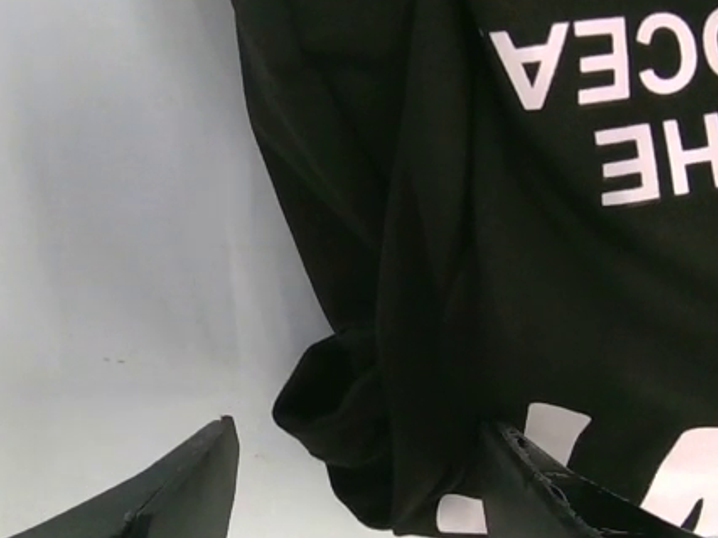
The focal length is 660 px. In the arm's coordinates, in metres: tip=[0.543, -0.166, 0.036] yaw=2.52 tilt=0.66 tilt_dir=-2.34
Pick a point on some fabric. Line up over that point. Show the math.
Fabric: pixel (587, 184)
Spot straight below the gripper: (354, 436)
Error right in the picture ≈ 0.034 m
Error up in the picture ≈ 0.054 m
Picture right, in the arm's axes = (cos(yaw), sin(yaw)) = (cos(2.52), sin(2.52)) = (-0.813, 0.582)
Picture up, in the arm's axes = (-sin(yaw), cos(yaw)) = (-0.582, -0.813)
Move = error right × picture right + error up × picture up = 0.034 × (-0.813, 0.582) + 0.054 × (-0.582, -0.813) = (-0.059, -0.024) m
Goal = tip + move = (0.543, -0.166) + (-0.059, -0.024) = (0.484, -0.190) m
Distance to move = √((-0.059)² + (-0.024)²) = 0.064 m
Lined up before the move (within 0.02 m)? 0.064 ≥ 0.02, so no
